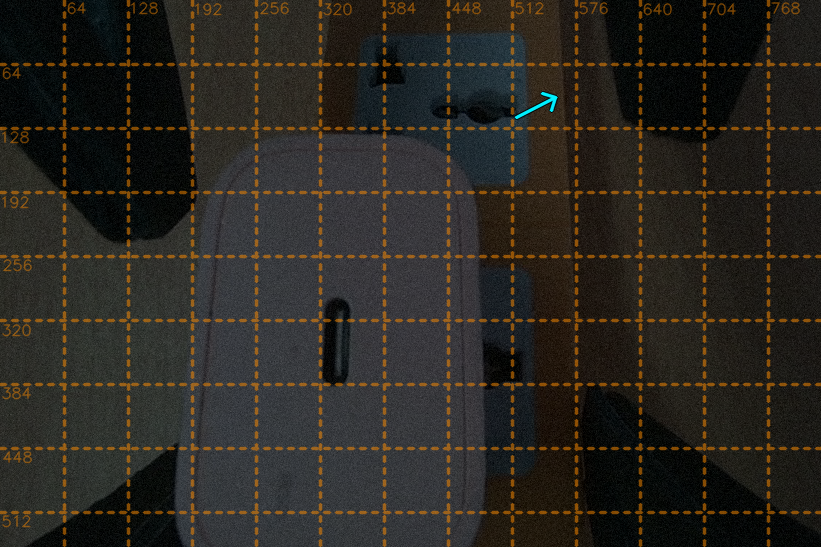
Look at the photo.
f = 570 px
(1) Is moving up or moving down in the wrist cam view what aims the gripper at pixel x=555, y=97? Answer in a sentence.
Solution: Move the hand up.
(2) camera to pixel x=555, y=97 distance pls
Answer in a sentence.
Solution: Its depth is about 11.1 centimeters.
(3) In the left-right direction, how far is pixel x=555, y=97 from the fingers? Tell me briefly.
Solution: 2.4 centimeters to the right or so.
